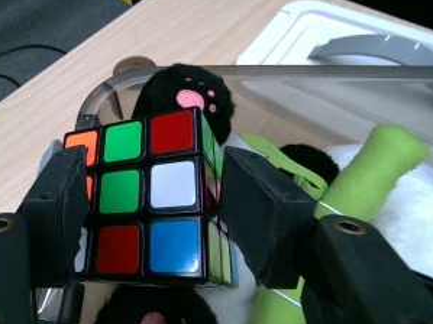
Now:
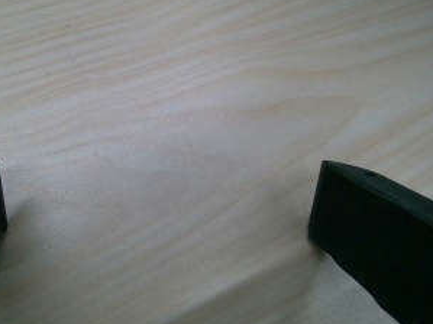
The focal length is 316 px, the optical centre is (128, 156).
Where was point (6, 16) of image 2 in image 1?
out of view
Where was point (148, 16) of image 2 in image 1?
out of view
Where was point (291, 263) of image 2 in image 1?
out of view
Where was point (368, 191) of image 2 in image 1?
on the gripper
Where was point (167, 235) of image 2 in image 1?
out of view
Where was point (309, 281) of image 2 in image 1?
out of view
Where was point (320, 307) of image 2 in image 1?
out of view
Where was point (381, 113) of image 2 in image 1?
out of view
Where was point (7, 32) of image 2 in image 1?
out of view
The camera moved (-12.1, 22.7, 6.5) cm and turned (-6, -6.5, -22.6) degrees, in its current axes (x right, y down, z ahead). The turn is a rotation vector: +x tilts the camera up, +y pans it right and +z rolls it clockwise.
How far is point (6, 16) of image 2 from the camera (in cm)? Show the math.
Match in image 1: out of view, so can't triangulate
Depth ≈ 13.8 cm
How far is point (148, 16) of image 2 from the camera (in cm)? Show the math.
Match in image 1: out of view, so can't triangulate
Depth ≈ 13.7 cm
